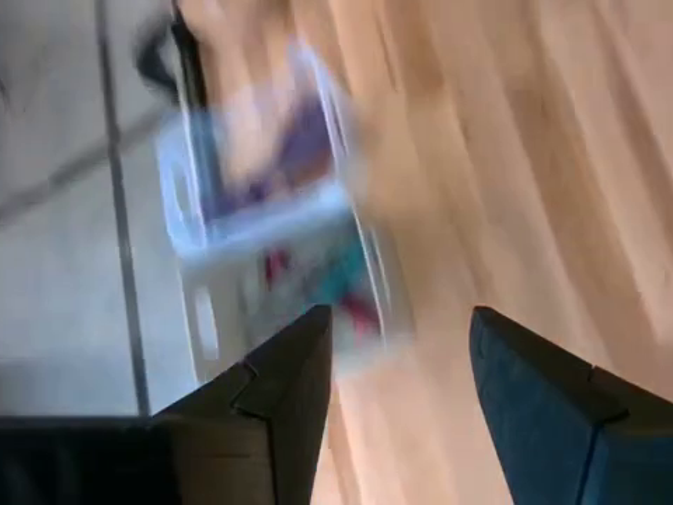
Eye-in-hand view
far object point 147,413 vs point 70,98: Point 70,98.
depth reading for point 476,150: 388 mm.
Euclidean distance point 574,289 to point 341,247: 198 mm.
point 442,66 depth (from camera): 414 mm.
distant one of point 574,289, point 341,247: Point 341,247.
distance camera to point 530,459: 75 mm.
